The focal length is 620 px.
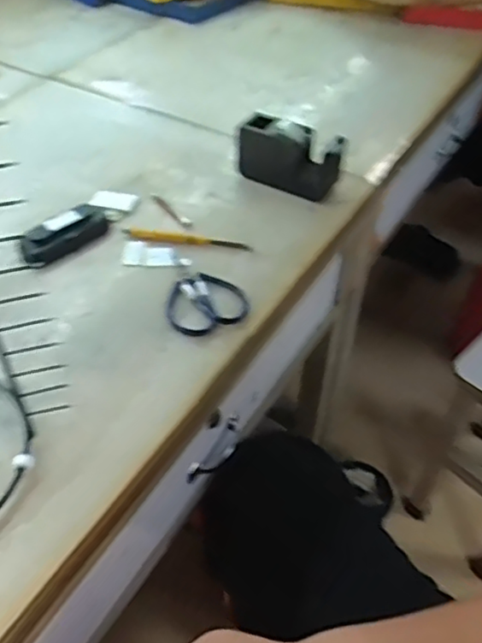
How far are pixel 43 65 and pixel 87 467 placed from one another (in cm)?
91.3

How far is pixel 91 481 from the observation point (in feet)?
1.68

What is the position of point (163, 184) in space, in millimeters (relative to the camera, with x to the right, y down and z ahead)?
(-100, -178, 785)

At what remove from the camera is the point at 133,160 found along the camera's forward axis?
0.81 meters

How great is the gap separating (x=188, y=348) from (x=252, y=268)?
0.13m

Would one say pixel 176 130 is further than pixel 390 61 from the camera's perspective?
No

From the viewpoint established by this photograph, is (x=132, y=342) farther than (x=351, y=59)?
No

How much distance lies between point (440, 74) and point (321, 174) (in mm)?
559

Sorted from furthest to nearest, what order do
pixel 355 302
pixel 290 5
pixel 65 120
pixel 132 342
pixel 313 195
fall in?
pixel 290 5 > pixel 355 302 > pixel 65 120 > pixel 313 195 > pixel 132 342

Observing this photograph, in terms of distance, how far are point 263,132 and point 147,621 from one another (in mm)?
833

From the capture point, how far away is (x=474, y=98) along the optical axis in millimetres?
1138

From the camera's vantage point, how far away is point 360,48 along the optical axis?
3.867ft

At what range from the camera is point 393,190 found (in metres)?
1.22

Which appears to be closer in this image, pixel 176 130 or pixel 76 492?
pixel 76 492

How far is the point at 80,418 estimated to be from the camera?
54.0 cm

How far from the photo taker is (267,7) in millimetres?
1194

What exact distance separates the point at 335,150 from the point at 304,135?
44 millimetres

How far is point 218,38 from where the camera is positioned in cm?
106.9

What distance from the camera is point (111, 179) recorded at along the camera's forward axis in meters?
0.79

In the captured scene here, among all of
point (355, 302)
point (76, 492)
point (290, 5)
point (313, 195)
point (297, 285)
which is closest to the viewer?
point (76, 492)

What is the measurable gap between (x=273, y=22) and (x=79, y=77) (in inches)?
15.17

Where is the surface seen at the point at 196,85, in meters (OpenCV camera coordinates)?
(-0.074, -0.389, 0.995)

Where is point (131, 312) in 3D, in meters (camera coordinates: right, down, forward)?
(-0.113, -0.010, 0.628)
